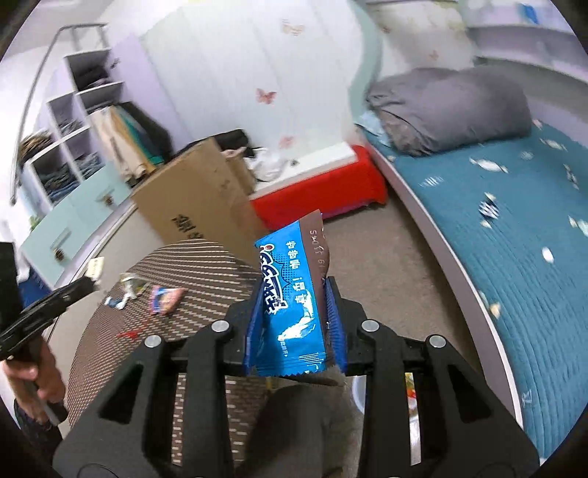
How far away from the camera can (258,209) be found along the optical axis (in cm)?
138.5

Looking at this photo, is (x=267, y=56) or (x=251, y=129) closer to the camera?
(x=267, y=56)

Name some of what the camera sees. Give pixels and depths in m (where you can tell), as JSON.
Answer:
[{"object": "blue snack wrapper", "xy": [291, 305], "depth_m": 0.105}, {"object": "white bin", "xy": [411, 396]}, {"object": "red string", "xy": [128, 334]}]

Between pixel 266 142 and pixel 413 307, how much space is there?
133.9 cm

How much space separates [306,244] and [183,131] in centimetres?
164.0

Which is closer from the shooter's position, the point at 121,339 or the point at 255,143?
the point at 121,339

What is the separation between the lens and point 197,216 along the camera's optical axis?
101.3 centimetres

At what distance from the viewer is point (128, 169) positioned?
1004 mm

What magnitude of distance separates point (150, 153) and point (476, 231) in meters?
1.53

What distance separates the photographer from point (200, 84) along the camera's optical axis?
1.22m

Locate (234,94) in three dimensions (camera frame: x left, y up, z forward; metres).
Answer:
(0.404, 0.879, 1.285)

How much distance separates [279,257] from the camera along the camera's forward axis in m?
0.12

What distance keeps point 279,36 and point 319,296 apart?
5.066 feet

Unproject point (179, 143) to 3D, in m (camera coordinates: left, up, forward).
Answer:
(0.828, 0.594, 1.395)

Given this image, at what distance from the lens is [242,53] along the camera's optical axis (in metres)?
1.11

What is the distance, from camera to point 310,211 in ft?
4.57

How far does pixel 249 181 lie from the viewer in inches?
53.36

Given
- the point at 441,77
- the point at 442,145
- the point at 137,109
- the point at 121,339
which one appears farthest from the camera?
the point at 137,109
